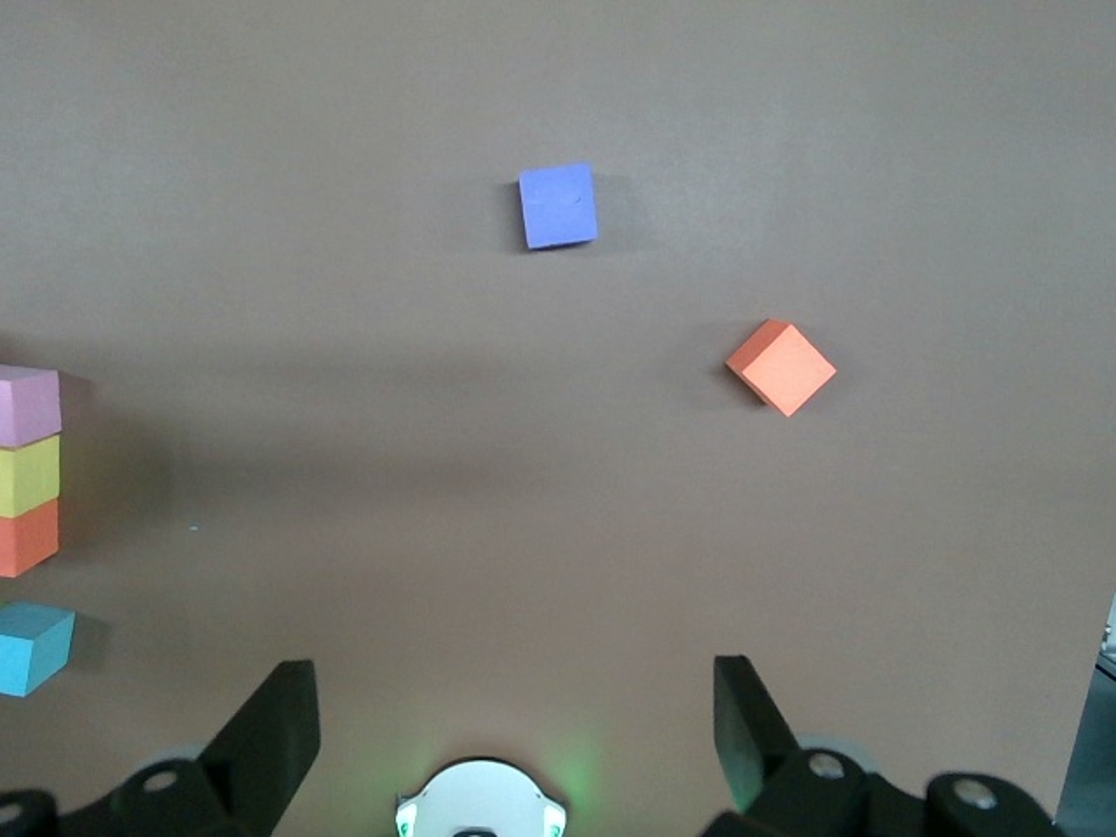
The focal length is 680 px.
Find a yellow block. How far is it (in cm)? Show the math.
Position in the image: (28, 469)
Edges: (29, 445), (29, 510)
Size in pixels = 510 − 445 = 65 px
Real size ≈ 6.1 cm
Distance = focal length × real size ÷ size in pixels = 680 × 6.1 ÷ 65 = 63.8 cm
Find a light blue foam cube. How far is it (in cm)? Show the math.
Position in the image: (37, 632)
Edges: (37, 605), (37, 686)
Size in pixels = 686 − 605 = 81 px
Real size ≈ 7.7 cm
Distance = focal length × real size ÷ size in pixels = 680 × 7.7 ÷ 81 = 64.6 cm
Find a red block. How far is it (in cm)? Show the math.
Position in the image: (776, 361)
Edges: (751, 336), (810, 395)
Size in pixels = √((810 − 751)² + (395 − 336)²) = 83 px
Real size ≈ 7.5 cm
Distance = focal length × real size ÷ size in pixels = 680 × 7.5 ÷ 83 = 61.4 cm
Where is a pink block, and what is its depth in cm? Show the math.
Position in the image: (28, 391)
Edges: (30, 368), (30, 442)
Size in pixels = 442 − 368 = 74 px
Real size ≈ 6.6 cm
Distance = focal length × real size ÷ size in pixels = 680 × 6.6 ÷ 74 = 60.6 cm
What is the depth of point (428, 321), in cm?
62.7
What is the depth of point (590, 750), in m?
0.742
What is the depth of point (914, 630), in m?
0.718
